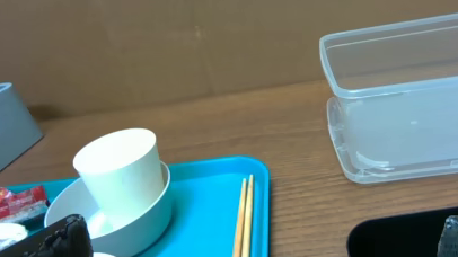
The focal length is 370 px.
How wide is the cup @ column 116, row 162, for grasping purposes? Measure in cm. around 7 centimeters
